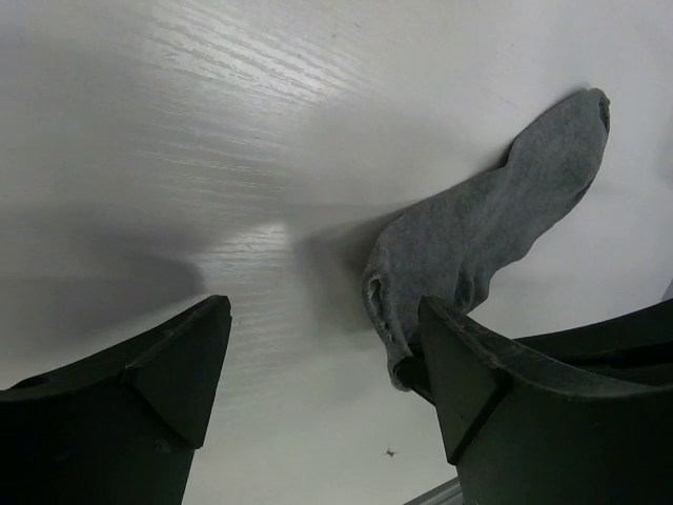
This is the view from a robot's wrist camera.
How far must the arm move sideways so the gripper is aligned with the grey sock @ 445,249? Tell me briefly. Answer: Relative to the jaws, the side-to-side position of the grey sock @ 445,249 is 6.2 cm right.
